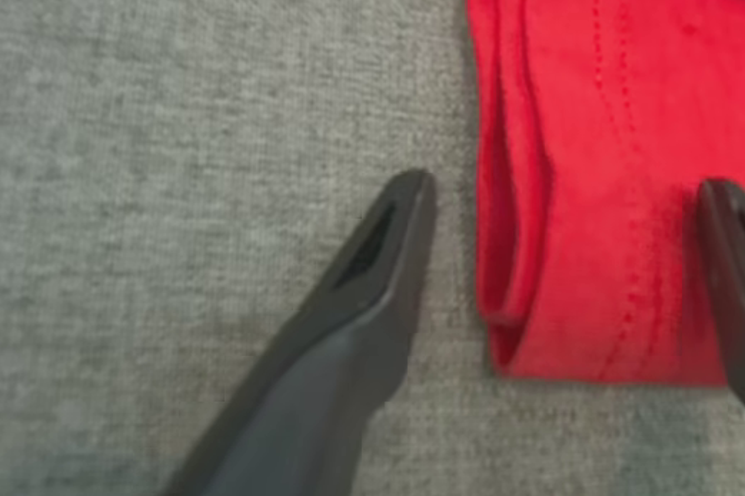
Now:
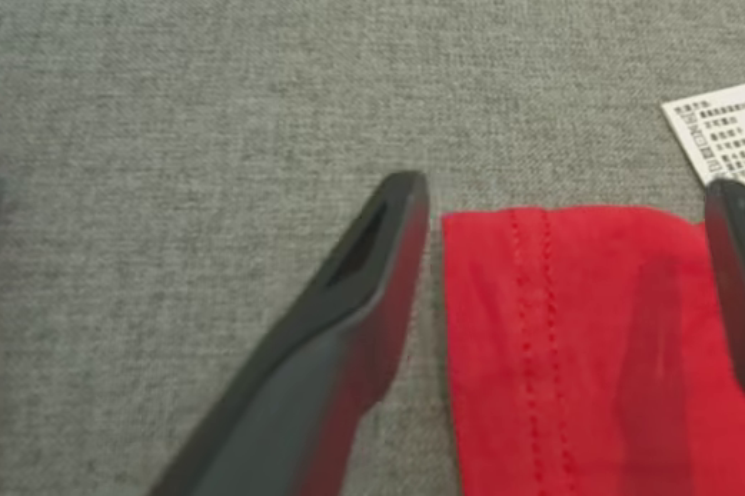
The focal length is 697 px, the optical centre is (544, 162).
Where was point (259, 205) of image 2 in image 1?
out of view
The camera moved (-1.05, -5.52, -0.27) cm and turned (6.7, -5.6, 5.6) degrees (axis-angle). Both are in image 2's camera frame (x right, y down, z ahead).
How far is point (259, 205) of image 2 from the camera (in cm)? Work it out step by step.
Match in image 1: out of view, so can't triangulate
Depth ≈ 11.5 cm
